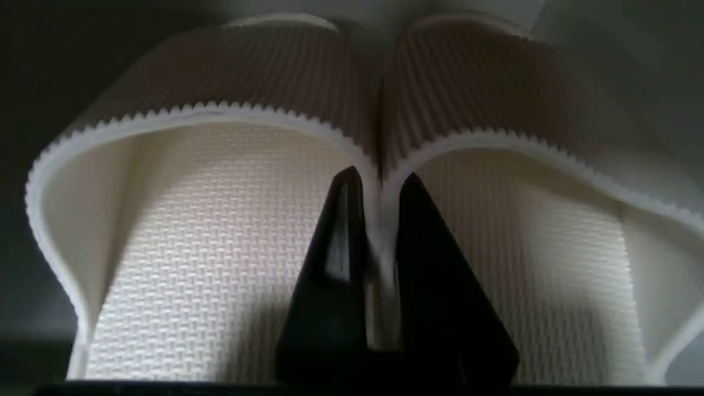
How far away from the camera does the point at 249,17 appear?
0.190m

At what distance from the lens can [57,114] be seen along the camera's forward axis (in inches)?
8.31

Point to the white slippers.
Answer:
(209, 264)

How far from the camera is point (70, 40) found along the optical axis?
193mm

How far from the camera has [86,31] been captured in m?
0.191

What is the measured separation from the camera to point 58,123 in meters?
0.212

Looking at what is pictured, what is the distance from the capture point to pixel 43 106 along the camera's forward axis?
20.8 cm
